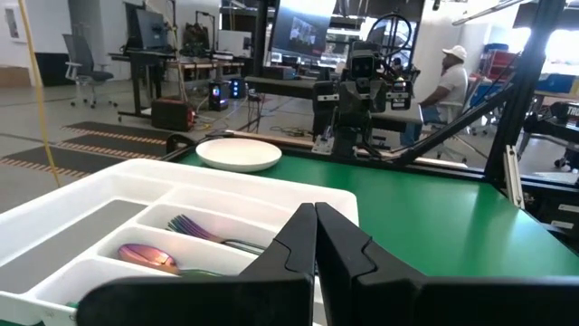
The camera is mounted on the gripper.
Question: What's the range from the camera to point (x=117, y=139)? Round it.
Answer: about 3.40 metres

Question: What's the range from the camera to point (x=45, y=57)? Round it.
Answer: about 4.87 metres

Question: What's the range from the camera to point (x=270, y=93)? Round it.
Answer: about 1.31 metres

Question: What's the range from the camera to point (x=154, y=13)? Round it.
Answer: about 3.73 metres

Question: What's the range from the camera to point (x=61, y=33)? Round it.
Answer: about 4.97 metres

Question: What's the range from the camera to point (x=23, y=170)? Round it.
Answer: about 2.46 metres

